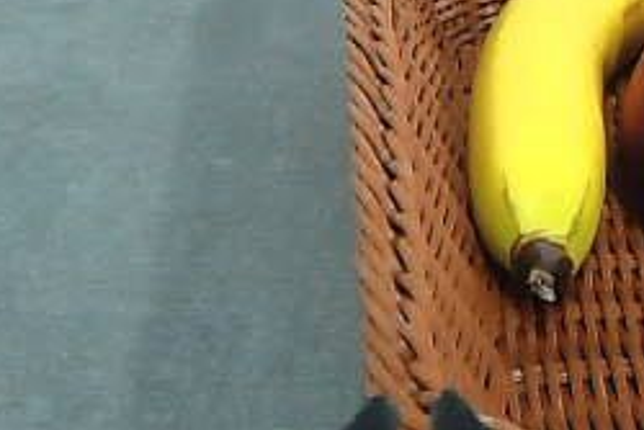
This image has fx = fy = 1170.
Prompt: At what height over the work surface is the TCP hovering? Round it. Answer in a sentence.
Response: To bring its tips level with the work surface, the hand must descend 11cm.

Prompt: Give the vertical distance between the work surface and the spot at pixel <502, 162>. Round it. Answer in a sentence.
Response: Measured up from the work surface, the spot at pixel <502, 162> is at 4cm.

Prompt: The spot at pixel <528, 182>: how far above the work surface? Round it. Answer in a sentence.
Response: Relative to the work surface, the height of the spot at pixel <528, 182> is 4cm.

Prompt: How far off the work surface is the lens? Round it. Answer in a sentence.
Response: The lens's height over the work surface is 21cm.

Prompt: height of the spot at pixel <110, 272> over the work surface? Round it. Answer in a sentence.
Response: Relative to the work surface, the height of the spot at pixel <110, 272> is 0cm.

